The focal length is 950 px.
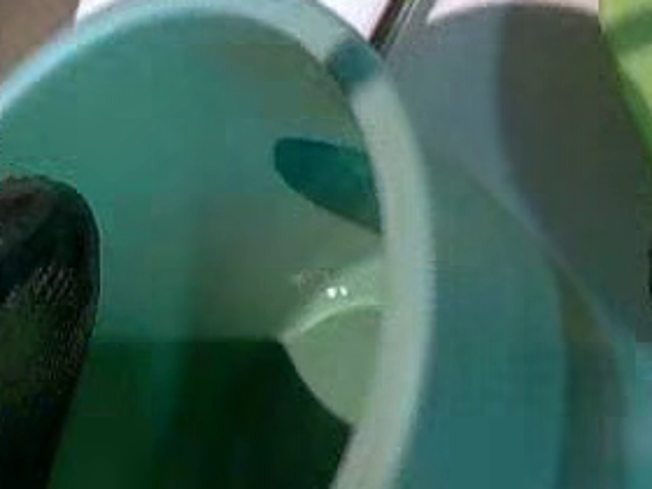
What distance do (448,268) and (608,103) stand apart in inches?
3.16

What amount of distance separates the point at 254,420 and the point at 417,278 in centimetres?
10.0

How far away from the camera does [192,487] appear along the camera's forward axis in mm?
174

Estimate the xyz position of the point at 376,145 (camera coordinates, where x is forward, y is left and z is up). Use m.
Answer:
(0.099, -0.005, 0.010)

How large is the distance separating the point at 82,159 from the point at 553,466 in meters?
0.078

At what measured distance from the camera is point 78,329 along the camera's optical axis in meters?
0.097

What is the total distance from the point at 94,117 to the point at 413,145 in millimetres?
57

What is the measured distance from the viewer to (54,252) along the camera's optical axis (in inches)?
3.48

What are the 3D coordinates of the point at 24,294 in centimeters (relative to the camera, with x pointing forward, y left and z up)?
(8.0, 2.6, -0.4)

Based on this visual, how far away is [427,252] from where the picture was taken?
0.092 m

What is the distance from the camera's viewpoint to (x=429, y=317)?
91mm

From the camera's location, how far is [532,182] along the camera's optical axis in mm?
166

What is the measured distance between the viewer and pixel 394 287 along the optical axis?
0.093 m

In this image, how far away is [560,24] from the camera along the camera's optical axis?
175 millimetres

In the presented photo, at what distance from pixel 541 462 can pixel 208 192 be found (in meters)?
0.068

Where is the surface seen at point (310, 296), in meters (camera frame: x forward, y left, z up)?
(0.185, 0.003, -0.010)

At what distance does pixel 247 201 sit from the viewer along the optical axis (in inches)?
6.36

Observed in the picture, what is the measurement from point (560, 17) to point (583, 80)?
0.015 meters

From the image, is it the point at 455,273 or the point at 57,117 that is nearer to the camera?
the point at 455,273
